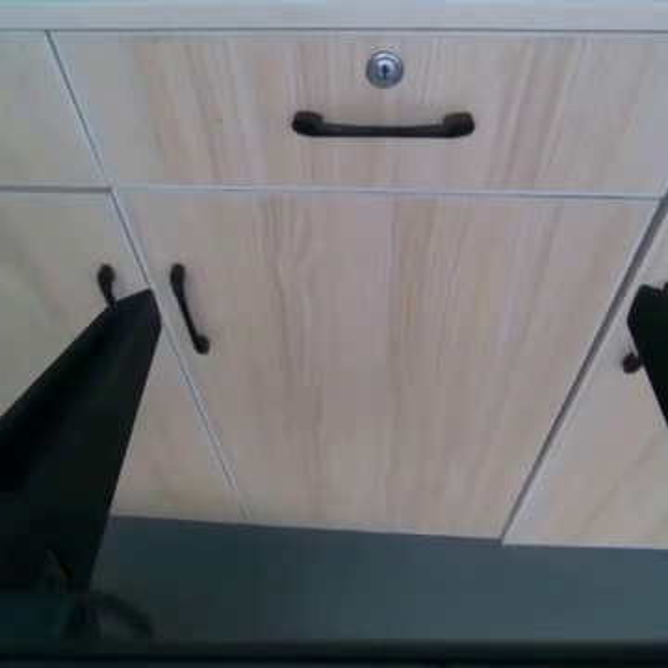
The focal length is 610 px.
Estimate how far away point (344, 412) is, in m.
0.68
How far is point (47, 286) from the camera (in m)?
0.55
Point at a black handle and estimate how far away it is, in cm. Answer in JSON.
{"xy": [308, 123], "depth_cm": 39.8}
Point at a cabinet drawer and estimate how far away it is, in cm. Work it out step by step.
Position in the image: (581, 102)
Endpoints: (393, 187), (394, 36)
Apparent size = √((394 - 393)² + (187 - 36)²) = 151 px
True size ≈ 10.2 cm
Depth = focal length · true size / apparent size = 610 · 10.2 / 151 = 41.2 cm
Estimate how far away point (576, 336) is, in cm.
56.2
